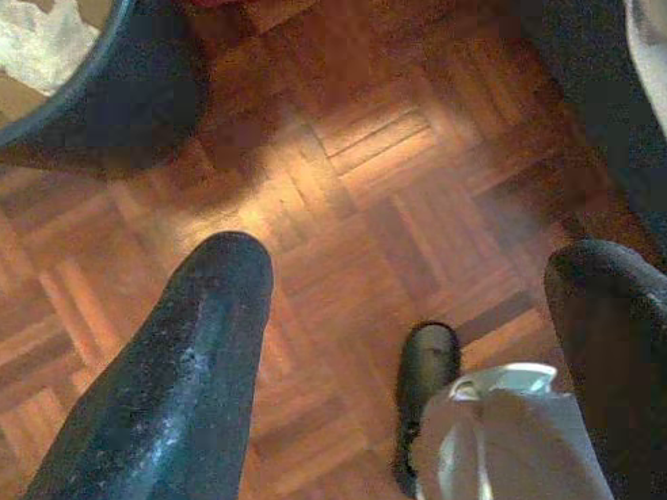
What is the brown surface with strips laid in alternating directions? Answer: It is a parquet wood floor.
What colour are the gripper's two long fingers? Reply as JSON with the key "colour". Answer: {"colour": "black"}
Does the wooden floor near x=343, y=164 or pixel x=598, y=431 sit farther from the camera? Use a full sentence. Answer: Looking at the wooden floor near x=343, y=164 and pixel x=598, y=431, the one further back is the wooden floor near x=343, y=164.
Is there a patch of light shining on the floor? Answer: Yes, a bright patch of light falls across the floor.
